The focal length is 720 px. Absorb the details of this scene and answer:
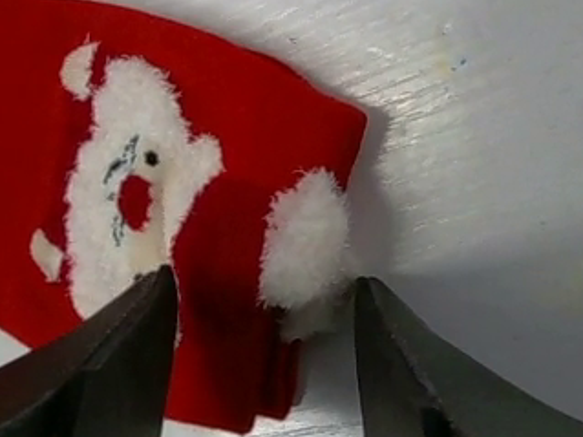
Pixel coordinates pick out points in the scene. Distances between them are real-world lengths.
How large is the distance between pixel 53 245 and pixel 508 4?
116mm

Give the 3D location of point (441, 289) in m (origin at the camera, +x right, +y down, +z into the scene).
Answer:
(0.031, 0.015, 0.147)

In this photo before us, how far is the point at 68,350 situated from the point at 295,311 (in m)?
0.058

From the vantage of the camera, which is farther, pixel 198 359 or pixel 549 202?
pixel 198 359

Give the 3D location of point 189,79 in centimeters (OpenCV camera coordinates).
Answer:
(-2.2, -3.0, 15.4)

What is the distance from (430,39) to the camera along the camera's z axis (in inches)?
5.62

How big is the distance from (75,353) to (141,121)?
0.239 ft

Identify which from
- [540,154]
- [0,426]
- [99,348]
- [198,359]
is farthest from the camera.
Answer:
[198,359]

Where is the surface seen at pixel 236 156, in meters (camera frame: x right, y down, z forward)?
(-0.011, -0.013, 0.149)

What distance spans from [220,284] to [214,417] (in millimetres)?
33

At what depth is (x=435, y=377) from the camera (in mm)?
91

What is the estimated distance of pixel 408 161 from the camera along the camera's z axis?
147mm

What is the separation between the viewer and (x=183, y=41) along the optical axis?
155 mm

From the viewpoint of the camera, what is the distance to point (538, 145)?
138 millimetres

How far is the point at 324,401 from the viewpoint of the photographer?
159 millimetres

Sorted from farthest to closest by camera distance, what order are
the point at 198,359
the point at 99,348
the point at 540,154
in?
the point at 198,359
the point at 540,154
the point at 99,348

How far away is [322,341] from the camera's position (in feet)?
0.516

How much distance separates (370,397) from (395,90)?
0.208ft

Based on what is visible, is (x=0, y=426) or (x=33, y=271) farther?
(x=33, y=271)

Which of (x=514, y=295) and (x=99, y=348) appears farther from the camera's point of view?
(x=514, y=295)

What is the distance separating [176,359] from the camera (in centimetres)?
16.1

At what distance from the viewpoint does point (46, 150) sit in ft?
0.559

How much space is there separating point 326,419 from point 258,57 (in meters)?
0.080
